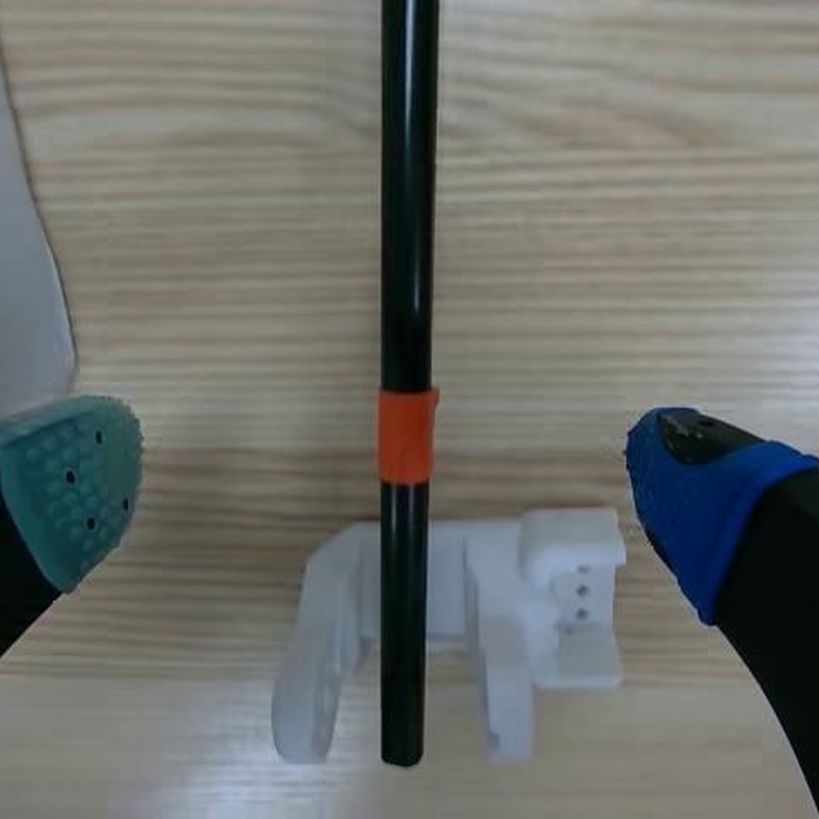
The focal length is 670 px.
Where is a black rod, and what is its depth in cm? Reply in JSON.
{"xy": [406, 205], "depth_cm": 13.3}
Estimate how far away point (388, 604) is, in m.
0.165
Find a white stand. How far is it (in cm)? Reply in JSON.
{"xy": [470, 630], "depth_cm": 17.8}
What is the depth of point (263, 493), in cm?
19.0
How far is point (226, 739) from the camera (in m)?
0.225
